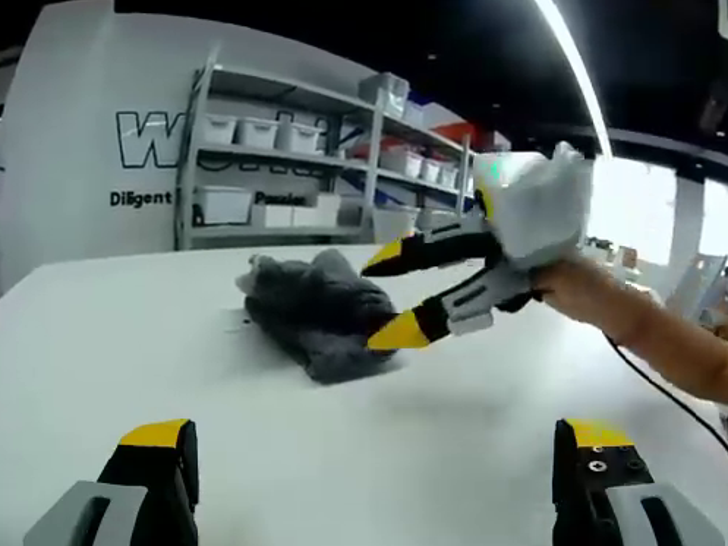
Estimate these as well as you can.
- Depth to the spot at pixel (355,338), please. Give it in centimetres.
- Estimated at 28.8 centimetres.
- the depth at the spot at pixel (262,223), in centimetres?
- The spot at pixel (262,223) sits about 218.0 centimetres away.
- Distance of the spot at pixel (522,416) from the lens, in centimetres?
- Somewhere near 22.9 centimetres.
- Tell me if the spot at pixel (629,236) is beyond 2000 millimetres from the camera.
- Yes
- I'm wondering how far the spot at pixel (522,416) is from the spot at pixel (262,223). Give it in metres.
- Best guess: 2.198 metres.
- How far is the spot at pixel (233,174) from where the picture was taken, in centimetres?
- The spot at pixel (233,174) sits about 243.8 centimetres away.
